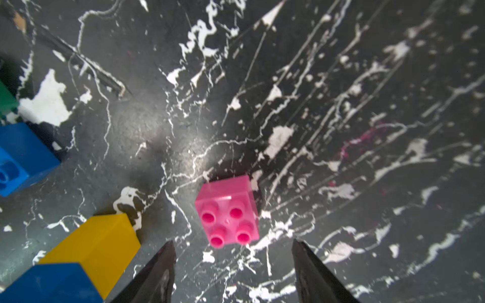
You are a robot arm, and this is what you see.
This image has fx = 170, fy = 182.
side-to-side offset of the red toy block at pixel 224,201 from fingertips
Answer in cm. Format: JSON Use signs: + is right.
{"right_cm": -0.7}
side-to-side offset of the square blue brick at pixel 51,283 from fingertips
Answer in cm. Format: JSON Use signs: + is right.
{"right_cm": -9.4}
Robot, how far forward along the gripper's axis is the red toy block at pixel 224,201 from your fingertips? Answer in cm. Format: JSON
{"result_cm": 1.0}
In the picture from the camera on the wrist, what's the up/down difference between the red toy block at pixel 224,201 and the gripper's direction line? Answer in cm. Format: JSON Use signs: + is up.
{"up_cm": 2.4}
